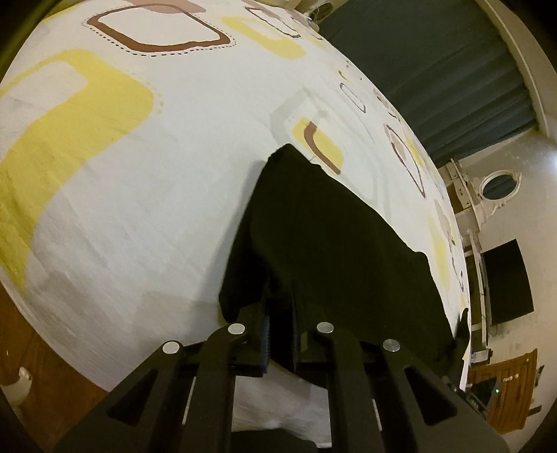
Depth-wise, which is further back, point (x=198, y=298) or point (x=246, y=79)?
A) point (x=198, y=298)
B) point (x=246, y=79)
B

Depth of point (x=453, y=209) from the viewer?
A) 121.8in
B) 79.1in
B

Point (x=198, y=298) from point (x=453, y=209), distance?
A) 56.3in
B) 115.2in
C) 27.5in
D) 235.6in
B

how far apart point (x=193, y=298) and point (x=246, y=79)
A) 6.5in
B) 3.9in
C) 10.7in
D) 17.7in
C

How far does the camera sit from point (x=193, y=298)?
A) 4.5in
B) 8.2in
A

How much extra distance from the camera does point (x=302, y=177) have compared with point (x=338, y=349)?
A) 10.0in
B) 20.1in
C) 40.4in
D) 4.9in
D

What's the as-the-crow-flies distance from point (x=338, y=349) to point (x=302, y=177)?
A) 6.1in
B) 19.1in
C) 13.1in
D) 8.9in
A

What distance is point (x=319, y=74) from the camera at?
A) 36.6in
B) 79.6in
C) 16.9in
C

